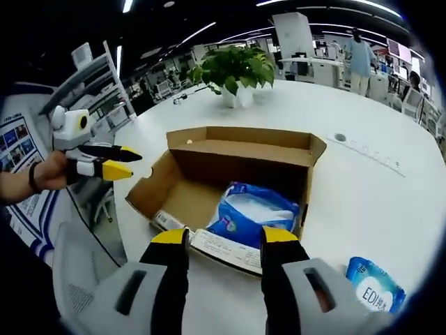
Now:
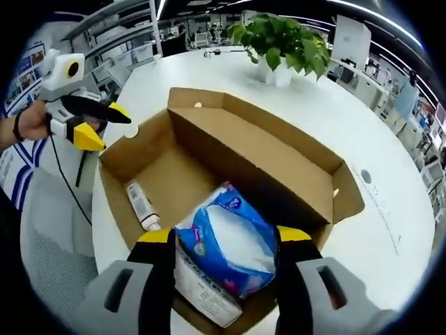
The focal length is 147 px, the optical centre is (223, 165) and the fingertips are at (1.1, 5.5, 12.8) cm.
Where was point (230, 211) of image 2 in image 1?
[242, 192]
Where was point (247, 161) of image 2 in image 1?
[240, 158]
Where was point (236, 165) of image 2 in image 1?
[234, 168]
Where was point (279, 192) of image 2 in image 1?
[269, 167]
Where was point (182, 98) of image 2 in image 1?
[176, 139]
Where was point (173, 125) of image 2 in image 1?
[177, 163]
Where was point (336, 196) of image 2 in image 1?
[311, 155]
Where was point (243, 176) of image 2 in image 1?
[241, 174]
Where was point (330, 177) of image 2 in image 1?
[306, 150]
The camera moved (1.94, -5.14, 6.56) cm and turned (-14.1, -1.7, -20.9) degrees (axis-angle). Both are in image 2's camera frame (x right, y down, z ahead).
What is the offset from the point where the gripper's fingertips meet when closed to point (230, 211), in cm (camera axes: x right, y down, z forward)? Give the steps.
In image 1: (242, 192)
Lens distortion: small
Corrected for the turn = (242, 192) rotated by (14.1, 1.7, 20.9) degrees = (242, 162)
Shift in y = 162 - 211 = -49 px
Pixels from centre = 162 - 165 = -3 px
Depth = (focal length · move down - pixels from centre · move ahead) / shift = (147 · (-5.14) - (-3) · 6.56) / (-49) = (-755.58 - (-19.68)) / (-49) = -735.9 / (-49) = 15.0 cm
Right of the camera = (x - centre x) · depth / focal length = (230 - 223) · 15.0 / 147 = 0.7 cm
Down from the camera = (y - centre y) · depth / focal length = (211 - 165) · 15.0 / 147 = 4.7 cm
From the fingertips = (right, down, depth) - fingertips = (0.7, 4.7, 15.0) - (1.1, 5.5, 12.8) = (-0.4, -0.8, 2.2) cm
Between the fingers? no
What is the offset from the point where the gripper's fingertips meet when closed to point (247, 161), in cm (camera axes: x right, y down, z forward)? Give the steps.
In image 1: (240, 158)
Lens distortion: small
Corrected for the turn = (240, 158) rotated by (14.1, 1.7, 20.9) degrees = (253, 129)
Shift in y = 129 - 161 = -32 px
Pixels from centre = 129 - 165 = -36 px
Depth = (focal length · move down - pixels from centre · move ahead) / shift = (147 · (-5.14) - (-36) · 6.56) / (-32) = (-755.58 - (-236.16)) / (-32) = -519.42 / (-32) = 16.2 cm
Right of the camera = (x - centre x) · depth / focal length = (247 - 223) · 16.2 / 147 = 2.6 cm
Down from the camera = (y - centre y) · depth / focal length = (161 - 165) · 16.2 / 147 = -0.4 cm
From the fingertips = (right, down, depth) - fingertips = (2.6, -0.4, 16.2) - (1.1, 5.5, 12.8) = (1.5, -5.9, 3.4) cm
Between the fingers? no
